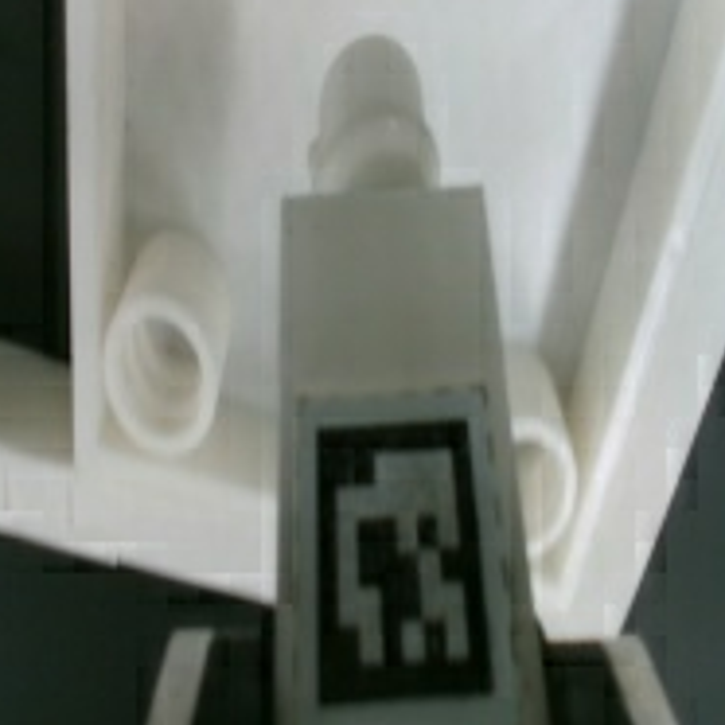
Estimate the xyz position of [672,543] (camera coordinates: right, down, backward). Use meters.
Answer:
(0.121, 0.040, -0.243)

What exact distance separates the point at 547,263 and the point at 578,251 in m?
0.010

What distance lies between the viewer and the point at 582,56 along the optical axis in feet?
0.597

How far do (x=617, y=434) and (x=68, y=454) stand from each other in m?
0.175

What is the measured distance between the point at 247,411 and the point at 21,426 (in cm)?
7.2

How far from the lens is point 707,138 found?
0.163 metres

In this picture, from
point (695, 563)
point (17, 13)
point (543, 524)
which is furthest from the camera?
point (695, 563)

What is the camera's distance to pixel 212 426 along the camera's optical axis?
208 mm

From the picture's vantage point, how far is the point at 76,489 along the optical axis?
0.199 meters

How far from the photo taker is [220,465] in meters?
0.201

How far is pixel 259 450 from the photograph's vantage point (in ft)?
0.683

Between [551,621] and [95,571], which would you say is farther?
[95,571]

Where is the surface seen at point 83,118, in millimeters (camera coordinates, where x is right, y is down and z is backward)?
(-74, -37, -164)

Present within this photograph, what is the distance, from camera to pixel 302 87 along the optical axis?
18.5cm

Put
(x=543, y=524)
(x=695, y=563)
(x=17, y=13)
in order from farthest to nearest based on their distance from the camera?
(x=695, y=563)
(x=543, y=524)
(x=17, y=13)

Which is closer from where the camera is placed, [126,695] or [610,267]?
[610,267]

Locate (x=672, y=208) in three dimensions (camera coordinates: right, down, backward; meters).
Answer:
(0.085, -0.024, -0.170)

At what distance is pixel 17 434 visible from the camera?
0.199 m

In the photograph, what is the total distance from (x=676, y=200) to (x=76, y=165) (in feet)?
0.537

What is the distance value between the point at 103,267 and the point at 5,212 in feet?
0.139

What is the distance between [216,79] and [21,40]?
0.056 metres

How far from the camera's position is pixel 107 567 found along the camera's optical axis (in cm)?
24.8
